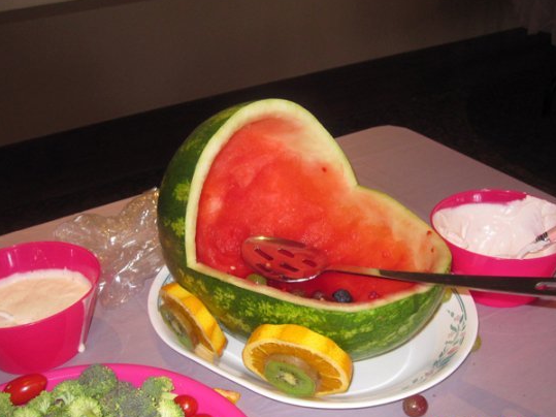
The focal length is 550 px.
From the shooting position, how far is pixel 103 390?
1.94 feet

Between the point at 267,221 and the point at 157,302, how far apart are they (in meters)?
0.22

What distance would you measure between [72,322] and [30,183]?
2044 mm

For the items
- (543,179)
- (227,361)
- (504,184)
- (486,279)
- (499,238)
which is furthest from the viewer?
(543,179)

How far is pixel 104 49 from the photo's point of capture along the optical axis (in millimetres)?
2768

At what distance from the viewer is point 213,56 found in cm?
313

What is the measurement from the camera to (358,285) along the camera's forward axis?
0.82 m

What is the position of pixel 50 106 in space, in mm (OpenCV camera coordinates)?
(-1112, -494, 2738)

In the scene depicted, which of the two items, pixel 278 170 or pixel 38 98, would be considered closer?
pixel 278 170

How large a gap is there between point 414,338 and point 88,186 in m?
2.09

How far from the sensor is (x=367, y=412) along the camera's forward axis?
0.68 metres

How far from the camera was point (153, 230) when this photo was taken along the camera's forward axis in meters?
1.00

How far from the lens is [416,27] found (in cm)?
389

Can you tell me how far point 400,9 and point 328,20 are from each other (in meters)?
0.61

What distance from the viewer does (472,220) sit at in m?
0.91

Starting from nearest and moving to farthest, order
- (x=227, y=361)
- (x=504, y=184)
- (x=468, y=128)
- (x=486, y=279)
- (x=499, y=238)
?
(x=486, y=279) < (x=227, y=361) < (x=499, y=238) < (x=504, y=184) < (x=468, y=128)

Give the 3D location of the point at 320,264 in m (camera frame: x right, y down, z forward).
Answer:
(0.06, 0.08, 0.79)

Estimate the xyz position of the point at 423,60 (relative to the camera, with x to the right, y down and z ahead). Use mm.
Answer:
(1020, -1036, 3911)

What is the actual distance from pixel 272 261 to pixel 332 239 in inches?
5.1

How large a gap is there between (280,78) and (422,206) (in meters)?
2.51

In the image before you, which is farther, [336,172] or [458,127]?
[458,127]

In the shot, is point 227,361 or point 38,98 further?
point 38,98

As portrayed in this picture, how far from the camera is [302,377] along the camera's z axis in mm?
652
